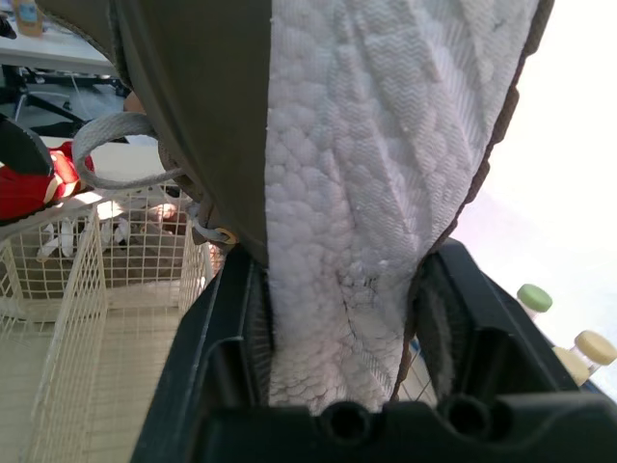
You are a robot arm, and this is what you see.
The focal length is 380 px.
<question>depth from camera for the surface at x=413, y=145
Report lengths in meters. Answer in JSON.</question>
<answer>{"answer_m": 0.061}</answer>
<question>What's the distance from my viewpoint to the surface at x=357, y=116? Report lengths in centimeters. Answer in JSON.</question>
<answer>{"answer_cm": 5.9}</answer>
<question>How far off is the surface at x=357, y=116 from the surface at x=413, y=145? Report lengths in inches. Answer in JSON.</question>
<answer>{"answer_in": 0.4}</answer>
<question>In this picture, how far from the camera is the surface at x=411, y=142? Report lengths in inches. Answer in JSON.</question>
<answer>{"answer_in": 2.4}</answer>
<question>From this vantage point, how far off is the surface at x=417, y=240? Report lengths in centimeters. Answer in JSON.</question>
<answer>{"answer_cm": 7.1}</answer>
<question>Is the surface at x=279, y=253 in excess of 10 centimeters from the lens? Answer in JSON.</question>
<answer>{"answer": false}</answer>
